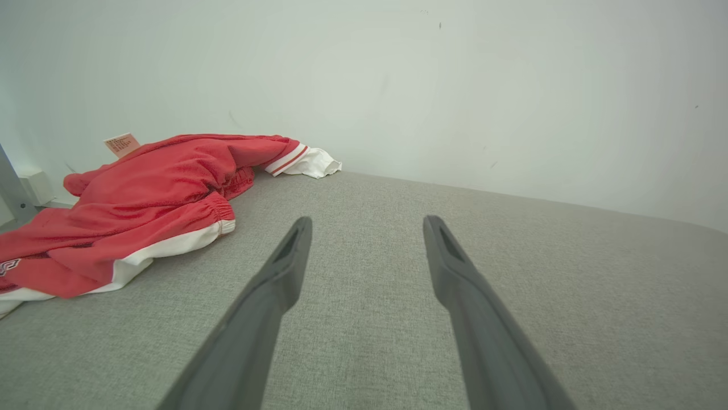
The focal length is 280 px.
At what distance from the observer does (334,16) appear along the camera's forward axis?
502 mm

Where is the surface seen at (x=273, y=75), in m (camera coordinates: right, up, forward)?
(-0.187, 0.292, 0.557)

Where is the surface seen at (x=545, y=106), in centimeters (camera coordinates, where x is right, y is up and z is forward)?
(37.4, 22.9, 55.5)

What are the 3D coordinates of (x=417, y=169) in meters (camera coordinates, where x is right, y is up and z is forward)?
(0.122, 0.111, 0.640)

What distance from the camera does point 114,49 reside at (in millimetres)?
544

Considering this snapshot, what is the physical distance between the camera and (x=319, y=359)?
0.197 metres

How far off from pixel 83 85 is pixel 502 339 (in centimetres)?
90.7

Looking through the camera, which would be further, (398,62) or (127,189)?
(398,62)

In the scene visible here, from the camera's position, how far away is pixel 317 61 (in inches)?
21.27

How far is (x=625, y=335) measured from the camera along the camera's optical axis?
0.237 m

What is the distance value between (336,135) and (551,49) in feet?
1.489

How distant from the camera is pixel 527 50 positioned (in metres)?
0.509

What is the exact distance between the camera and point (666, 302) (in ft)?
0.908

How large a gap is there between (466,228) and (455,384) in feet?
0.654

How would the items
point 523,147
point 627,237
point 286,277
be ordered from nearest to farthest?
point 286,277 → point 627,237 → point 523,147

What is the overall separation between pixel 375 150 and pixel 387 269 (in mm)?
406

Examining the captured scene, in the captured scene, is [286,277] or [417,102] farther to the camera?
[417,102]

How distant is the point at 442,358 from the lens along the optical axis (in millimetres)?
205

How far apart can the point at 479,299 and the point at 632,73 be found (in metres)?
0.732

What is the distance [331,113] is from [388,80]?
0.447 ft

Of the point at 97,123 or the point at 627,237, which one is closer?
the point at 627,237

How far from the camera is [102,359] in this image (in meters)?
0.181

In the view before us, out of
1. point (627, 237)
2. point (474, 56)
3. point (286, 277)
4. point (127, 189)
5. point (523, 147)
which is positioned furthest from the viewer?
point (523, 147)
